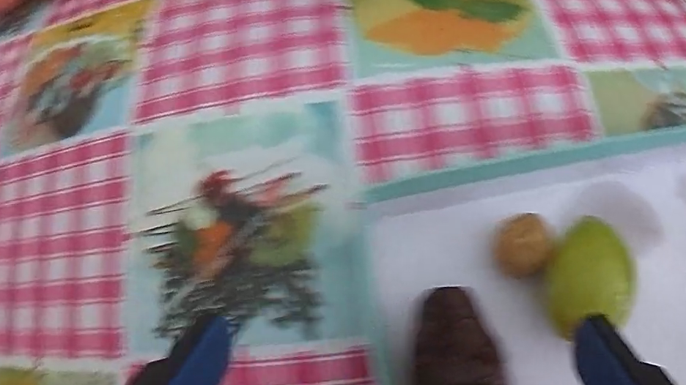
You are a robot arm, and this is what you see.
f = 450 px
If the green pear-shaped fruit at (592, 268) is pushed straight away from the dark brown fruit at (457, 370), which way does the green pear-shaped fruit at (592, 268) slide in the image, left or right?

right

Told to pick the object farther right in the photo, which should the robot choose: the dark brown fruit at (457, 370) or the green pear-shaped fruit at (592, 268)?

the green pear-shaped fruit

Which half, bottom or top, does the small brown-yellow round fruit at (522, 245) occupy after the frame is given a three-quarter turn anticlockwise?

bottom

